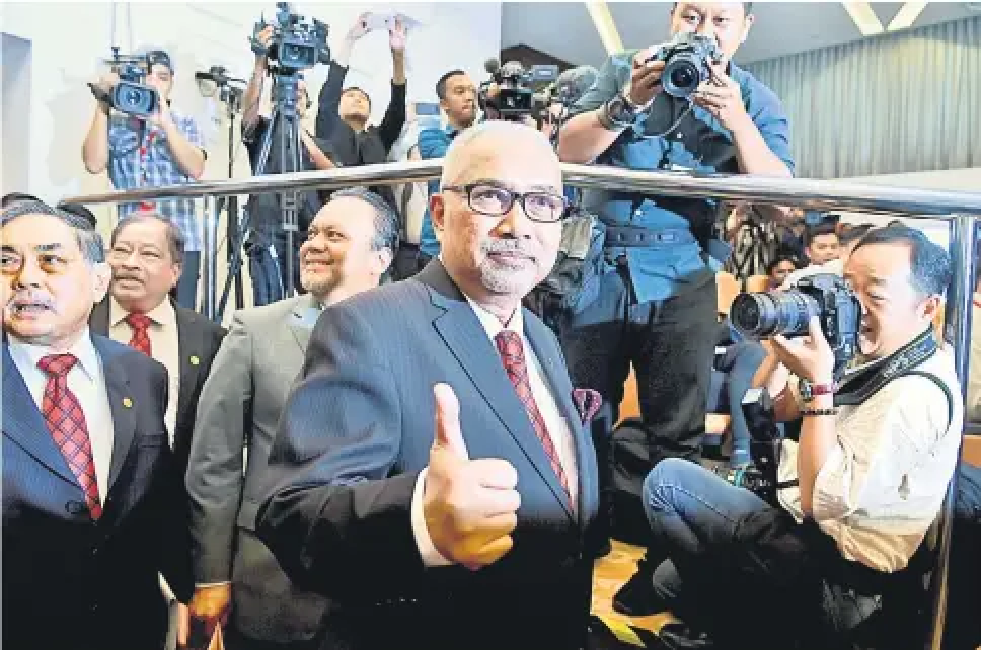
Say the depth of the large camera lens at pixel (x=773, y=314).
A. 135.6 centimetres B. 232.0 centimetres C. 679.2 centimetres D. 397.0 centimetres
B
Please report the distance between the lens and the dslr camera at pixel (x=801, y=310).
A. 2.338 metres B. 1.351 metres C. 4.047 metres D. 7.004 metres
A
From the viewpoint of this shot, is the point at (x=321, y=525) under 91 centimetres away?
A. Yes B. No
B
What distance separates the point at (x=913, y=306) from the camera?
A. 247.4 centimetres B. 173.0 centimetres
A
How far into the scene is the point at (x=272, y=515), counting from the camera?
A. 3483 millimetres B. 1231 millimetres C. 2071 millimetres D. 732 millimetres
C
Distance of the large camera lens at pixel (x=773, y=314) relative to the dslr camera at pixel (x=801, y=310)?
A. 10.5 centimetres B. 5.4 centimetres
B
